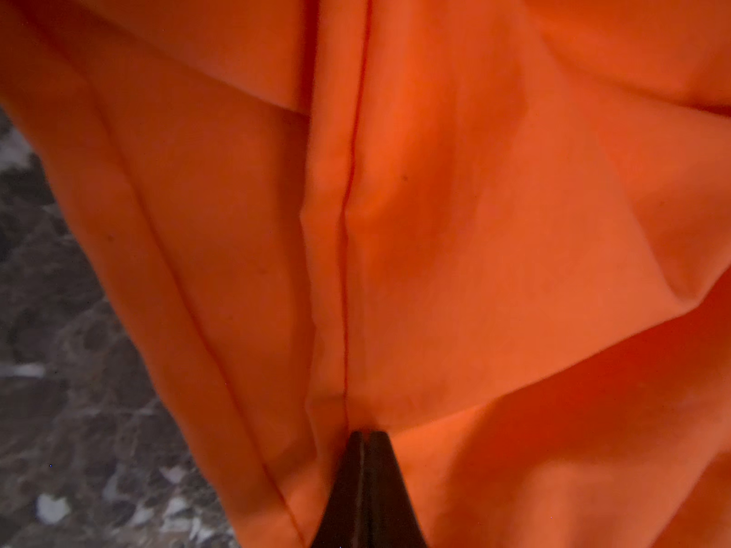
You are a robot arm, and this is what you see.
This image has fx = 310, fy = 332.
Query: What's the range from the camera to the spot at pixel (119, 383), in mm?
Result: 92 mm.
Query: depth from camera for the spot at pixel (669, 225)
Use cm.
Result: 9.2 cm.
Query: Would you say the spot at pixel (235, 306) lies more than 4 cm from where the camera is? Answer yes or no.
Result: Yes.
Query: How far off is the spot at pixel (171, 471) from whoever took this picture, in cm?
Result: 9.9 cm.
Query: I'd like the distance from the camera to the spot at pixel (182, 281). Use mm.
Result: 89 mm.
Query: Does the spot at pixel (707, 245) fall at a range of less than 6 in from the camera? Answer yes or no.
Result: Yes.
